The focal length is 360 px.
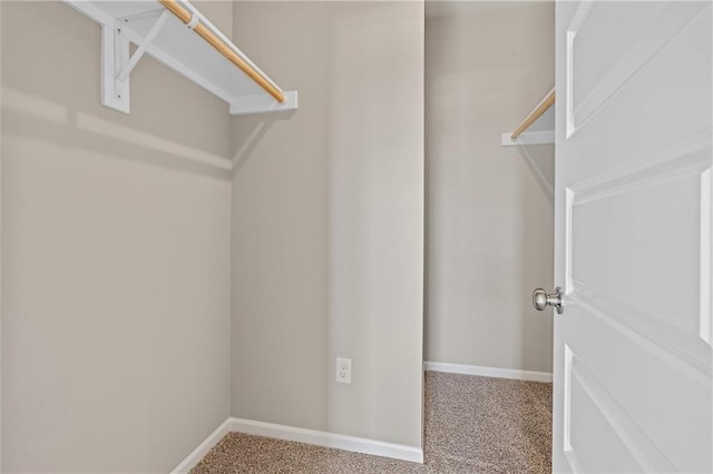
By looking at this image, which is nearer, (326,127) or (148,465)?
(148,465)

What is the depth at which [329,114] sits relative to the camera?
1.57 meters

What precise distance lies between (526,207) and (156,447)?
2.27m

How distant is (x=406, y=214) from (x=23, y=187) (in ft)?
3.87

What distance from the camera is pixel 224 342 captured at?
5.41 ft

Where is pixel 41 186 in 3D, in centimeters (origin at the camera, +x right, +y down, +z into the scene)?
(-76, -12, 88)

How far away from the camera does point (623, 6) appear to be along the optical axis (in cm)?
57

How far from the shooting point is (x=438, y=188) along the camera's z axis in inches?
96.9

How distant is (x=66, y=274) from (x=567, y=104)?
1.31 meters

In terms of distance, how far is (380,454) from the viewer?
1.53 metres

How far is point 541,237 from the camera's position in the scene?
7.57 ft

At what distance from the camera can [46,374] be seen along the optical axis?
0.90 meters

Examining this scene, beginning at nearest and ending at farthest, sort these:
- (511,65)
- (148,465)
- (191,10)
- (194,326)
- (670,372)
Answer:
(670,372) < (191,10) < (148,465) < (194,326) < (511,65)

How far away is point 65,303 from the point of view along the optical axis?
3.10ft

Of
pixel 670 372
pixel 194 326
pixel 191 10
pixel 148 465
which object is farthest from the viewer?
pixel 194 326

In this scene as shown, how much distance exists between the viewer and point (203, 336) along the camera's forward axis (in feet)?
4.93

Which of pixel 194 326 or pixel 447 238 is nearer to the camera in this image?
pixel 194 326

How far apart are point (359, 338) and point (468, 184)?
53.9 inches

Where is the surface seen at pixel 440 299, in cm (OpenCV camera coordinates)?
(57, 43, 247)

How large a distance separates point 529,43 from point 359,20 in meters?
1.37

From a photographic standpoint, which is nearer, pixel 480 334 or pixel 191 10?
pixel 191 10

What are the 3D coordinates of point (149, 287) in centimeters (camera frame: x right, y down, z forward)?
(-69, 17, 121)

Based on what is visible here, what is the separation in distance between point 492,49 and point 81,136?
7.68ft
